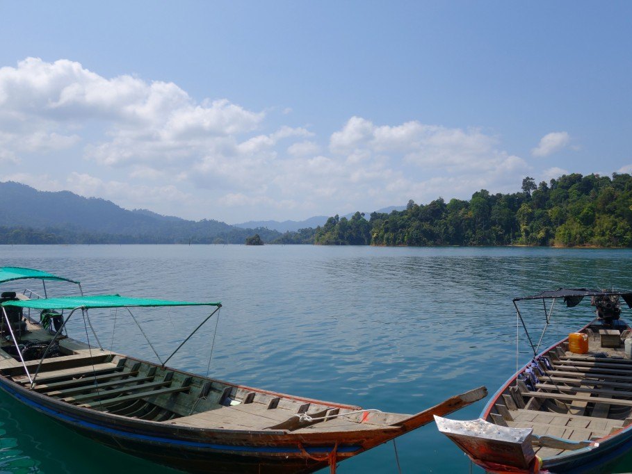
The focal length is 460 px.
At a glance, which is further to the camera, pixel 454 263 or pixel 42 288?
pixel 454 263

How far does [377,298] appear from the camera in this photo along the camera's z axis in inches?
1340

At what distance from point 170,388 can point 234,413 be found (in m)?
2.49

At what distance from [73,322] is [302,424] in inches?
875

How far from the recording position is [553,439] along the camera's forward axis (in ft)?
23.0

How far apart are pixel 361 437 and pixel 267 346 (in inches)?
543

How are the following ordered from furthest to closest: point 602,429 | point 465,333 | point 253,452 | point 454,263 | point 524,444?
point 454,263 → point 465,333 → point 602,429 → point 253,452 → point 524,444

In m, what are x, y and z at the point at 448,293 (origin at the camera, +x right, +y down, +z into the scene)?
(10.57, 4.53, 36.27)

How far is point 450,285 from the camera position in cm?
4156

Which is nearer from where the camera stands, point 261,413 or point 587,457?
point 587,457

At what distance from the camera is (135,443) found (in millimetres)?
8534

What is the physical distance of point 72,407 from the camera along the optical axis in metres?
9.61

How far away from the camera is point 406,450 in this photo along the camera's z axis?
10.4 meters

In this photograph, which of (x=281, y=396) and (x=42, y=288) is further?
(x=42, y=288)

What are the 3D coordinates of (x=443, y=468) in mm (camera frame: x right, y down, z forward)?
(2668, 4850, 9556)

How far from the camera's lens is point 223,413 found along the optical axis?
9.45m

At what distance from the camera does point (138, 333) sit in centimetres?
2299

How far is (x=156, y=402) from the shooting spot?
11.1 meters

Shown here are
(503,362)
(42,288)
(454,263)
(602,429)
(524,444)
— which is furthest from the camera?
(454,263)

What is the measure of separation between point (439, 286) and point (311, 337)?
2288 centimetres

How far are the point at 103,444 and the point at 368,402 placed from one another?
6.87m

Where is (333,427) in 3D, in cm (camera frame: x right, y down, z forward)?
(28, 305, 730)

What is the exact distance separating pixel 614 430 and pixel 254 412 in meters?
6.79
